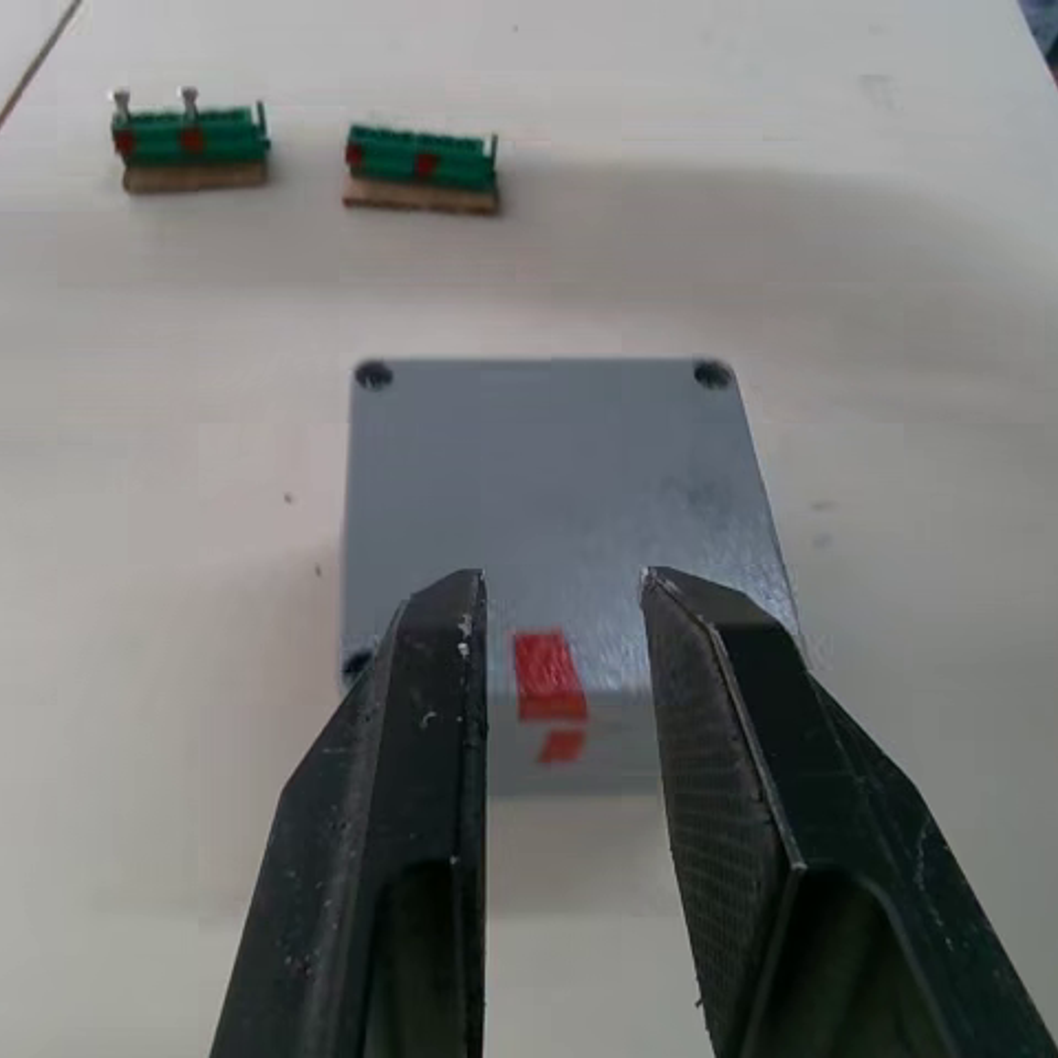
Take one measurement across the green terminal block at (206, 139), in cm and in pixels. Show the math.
Actual size ≈ 4.7 cm
Endpoints: (113, 139), (267, 139)
Size in pixels = 267 - 113 = 154 px
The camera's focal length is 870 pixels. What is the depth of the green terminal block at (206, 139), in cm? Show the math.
Depth = focal length * actual size / size in pixels = 870 * 4.7 / 154 = 26.6 cm
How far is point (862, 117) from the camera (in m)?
0.325
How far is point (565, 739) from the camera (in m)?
0.150
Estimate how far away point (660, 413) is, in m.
0.166
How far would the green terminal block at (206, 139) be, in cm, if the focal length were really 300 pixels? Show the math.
Depth = focal length * actual size / size in pixels = 300 * 4.7 / 154 = 9.2 cm
